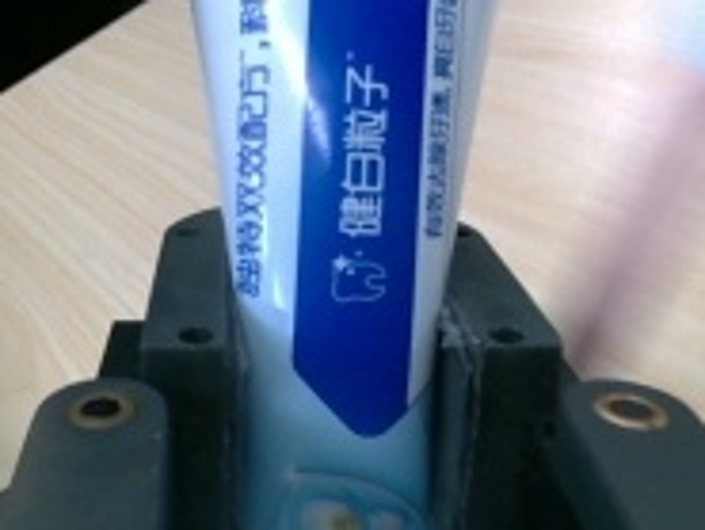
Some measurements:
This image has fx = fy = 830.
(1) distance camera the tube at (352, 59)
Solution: 7.4 cm
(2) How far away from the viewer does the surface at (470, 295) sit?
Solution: 8.8 cm
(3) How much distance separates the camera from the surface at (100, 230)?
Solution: 33.0 cm
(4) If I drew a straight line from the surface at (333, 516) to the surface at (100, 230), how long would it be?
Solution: 26.9 cm
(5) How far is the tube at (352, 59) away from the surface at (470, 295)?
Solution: 2.8 cm
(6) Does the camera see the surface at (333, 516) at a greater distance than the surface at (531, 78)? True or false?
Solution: False
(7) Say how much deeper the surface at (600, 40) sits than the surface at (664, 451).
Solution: 26.8 cm
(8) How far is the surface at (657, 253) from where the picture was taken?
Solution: 25.2 cm
